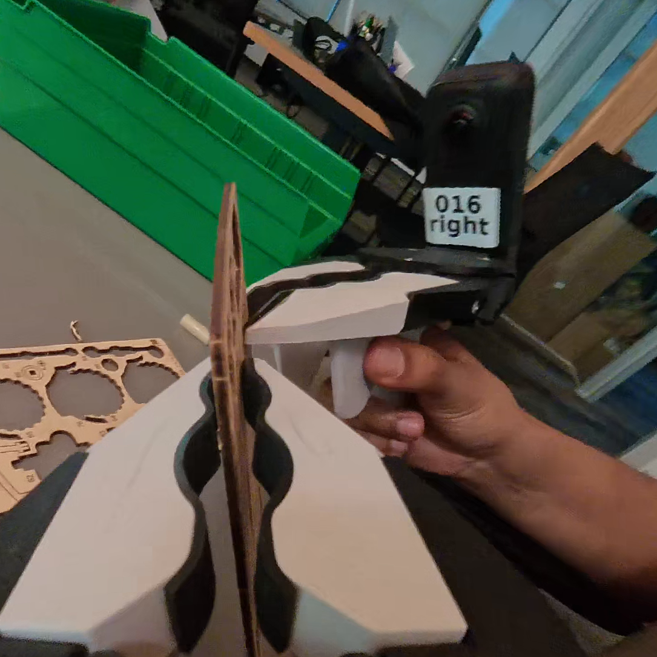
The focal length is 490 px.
Checking: how far is pixel (x=576, y=292) from my camera right now, in inches? Answer in JSON.
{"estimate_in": 165.0}
Which is closer to the camera if you compare pixel (x=189, y=436) and pixel (x=647, y=556)? Answer in JSON.
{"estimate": "pixel (x=189, y=436)"}
From where the camera sits, does pixel (x=230, y=356) lie nearer than pixel (x=561, y=347)? Answer in JSON.
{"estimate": true}
Pixel (x=472, y=82) — depth, in inches? Answer in JSON.
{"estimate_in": 9.8}
Estimate the distance that separates pixel (x=576, y=292) and pixel (x=472, y=82). Answer in inches. Answer in JSON.
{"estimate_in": 169.7}
Please verify whether the lens is less than 6 inches from pixel (x=356, y=584). Answer in JSON.
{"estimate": true}
Find the distance between pixel (x=230, y=356) and pixel (x=561, y=347). Answer in inches. Answer in JSON.
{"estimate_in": 179.1}
